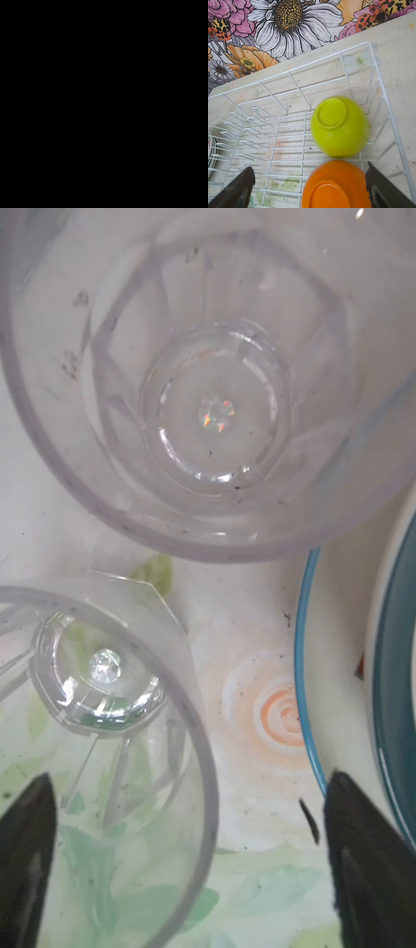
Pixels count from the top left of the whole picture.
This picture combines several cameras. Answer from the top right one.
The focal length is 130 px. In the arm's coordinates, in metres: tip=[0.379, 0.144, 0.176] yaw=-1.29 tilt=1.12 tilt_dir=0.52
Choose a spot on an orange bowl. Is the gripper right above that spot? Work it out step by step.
Orange bowl: pixel (336, 185)
Spot straight below the gripper: (340, 182)
Error right in the image ≈ -0.004 m
Error up in the image ≈ -0.004 m
Image right, in the arm's axes = (cos(yaw), sin(yaw)) = (cos(-1.29), sin(-1.29)) = (0.277, -0.961)
Image up, in the arm's axes = (-sin(yaw), cos(yaw)) = (0.961, 0.277)
Move = error right × image right + error up × image up = -0.004 × (0.277, -0.961) + (-0.004) × (0.961, 0.277) = (-0.005, 0.003) m
Goal = tip + move = (0.379, 0.144) + (-0.005, 0.003) = (0.374, 0.147) m
Length of the move = √((-0.005)² + 0.003²) = 0.006 m
Lined up (within 0.02 m)? 0.006 < 0.02, so yes
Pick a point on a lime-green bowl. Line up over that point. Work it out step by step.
Lime-green bowl: pixel (340, 125)
Spot straight below the gripper: (340, 182)
Error right in the image ≈ 0.010 m
Error up in the image ≈ 0.069 m
Image right, in the arm's axes = (cos(yaw), sin(yaw)) = (cos(-1.29), sin(-1.29)) = (0.277, -0.961)
Image up, in the arm's axes = (-sin(yaw), cos(yaw)) = (0.961, 0.277)
Move = error right × image right + error up × image up = 0.010 × (0.277, -0.961) + 0.069 × (0.961, 0.277) = (0.069, 0.010) m
Goal = tip + move = (0.379, 0.144) + (0.069, 0.010) = (0.448, 0.154) m
Length of the move = √(0.069² + 0.010²) = 0.070 m
Lined up before moving (within 0.02 m)? 0.070 ≥ 0.02, so no
